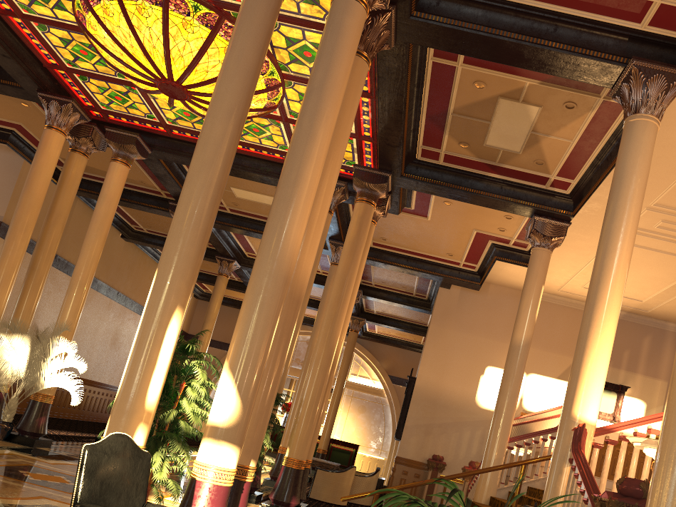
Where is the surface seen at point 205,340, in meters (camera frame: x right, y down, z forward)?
(-3.96, 2.62, 18.85)

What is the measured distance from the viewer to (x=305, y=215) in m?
5.75

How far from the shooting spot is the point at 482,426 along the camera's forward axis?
15134 millimetres

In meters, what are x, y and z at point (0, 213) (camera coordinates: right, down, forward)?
(-7.75, -0.83, 15.29)

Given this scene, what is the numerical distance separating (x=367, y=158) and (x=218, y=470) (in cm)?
725

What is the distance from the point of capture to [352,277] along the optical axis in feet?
34.4

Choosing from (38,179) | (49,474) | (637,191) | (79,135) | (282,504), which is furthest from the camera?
(79,135)

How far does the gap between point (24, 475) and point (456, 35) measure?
7301 millimetres

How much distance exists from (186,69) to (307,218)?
4.30 meters

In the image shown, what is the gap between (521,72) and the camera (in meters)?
7.93

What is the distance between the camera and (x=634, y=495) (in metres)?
3.87

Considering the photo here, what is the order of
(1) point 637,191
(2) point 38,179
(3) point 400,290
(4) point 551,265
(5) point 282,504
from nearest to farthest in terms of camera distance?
(1) point 637,191
(5) point 282,504
(2) point 38,179
(4) point 551,265
(3) point 400,290

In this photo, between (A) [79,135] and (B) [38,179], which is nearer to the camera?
(B) [38,179]

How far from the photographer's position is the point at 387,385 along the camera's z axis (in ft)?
86.5

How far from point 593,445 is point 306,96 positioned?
4.33m

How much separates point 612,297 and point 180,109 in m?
8.26

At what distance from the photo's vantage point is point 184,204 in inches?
227

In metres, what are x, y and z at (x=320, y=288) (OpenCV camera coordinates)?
(-0.60, 1.20, 21.44)

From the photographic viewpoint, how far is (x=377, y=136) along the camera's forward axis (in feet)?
32.4

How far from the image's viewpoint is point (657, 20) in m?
6.55

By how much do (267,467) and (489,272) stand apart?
9.86 m

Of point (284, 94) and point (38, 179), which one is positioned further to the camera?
point (38, 179)

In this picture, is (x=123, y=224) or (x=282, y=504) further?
(x=123, y=224)
